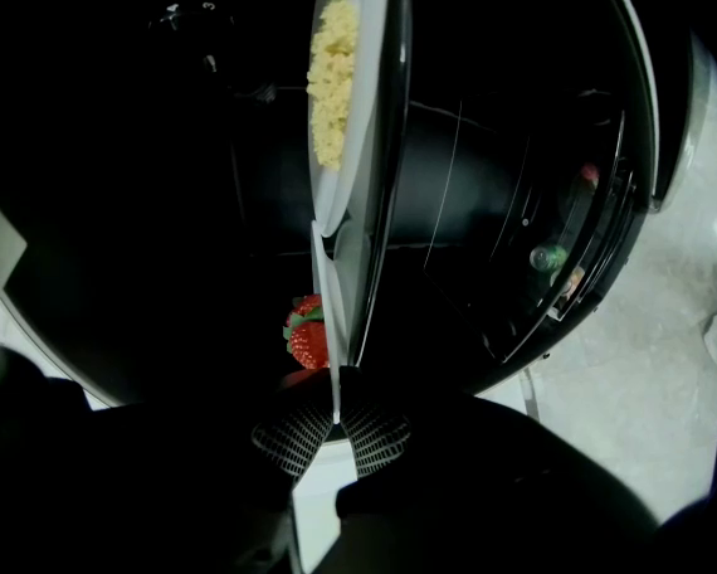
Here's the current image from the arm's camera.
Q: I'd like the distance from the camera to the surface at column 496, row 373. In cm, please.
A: About 20.9 centimeters.
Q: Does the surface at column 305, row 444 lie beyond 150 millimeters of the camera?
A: Nope.
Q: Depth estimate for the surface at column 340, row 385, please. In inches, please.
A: About 3.8 inches.
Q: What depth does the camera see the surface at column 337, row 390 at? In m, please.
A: About 0.098 meters.
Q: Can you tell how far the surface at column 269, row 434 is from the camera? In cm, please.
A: About 5.6 centimeters.
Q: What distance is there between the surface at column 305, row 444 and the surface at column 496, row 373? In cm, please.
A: About 24.4 centimeters.
